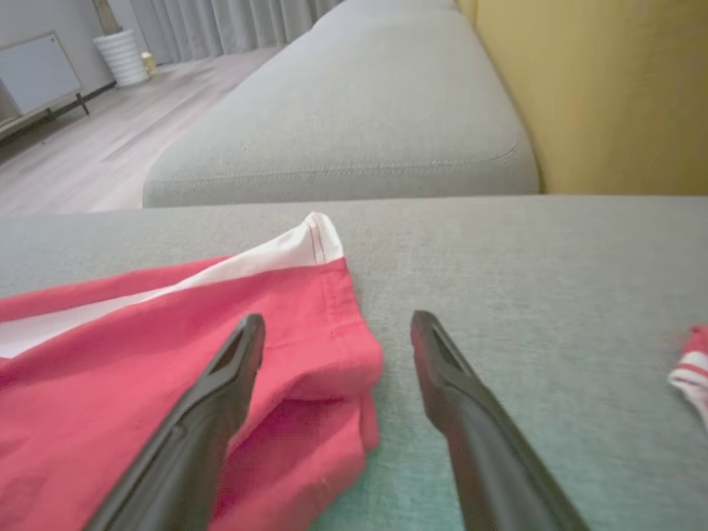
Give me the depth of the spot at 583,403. The estimated depth of the spot at 583,403 from the camera is 14.4 centimetres.
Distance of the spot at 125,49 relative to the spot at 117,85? The distance of the spot at 117,85 from the spot at 125,49 is about 33.6 centimetres.
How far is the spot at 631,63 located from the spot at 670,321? In the real scene, the spot at 631,63 and the spot at 670,321 are separated by 26.9 centimetres, point to point.
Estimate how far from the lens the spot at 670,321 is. From the viewpoint of this photo, the spot at 670,321 is 17.3 centimetres away.
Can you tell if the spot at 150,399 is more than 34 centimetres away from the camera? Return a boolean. False
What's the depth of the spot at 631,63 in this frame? The camera's distance to the spot at 631,63 comes out to 32.8 centimetres.
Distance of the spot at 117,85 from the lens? The depth of the spot at 117,85 is 302.9 centimetres.
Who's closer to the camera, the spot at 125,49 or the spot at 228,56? Comparing the spot at 125,49 with the spot at 228,56, the nearer to the camera is the spot at 125,49.
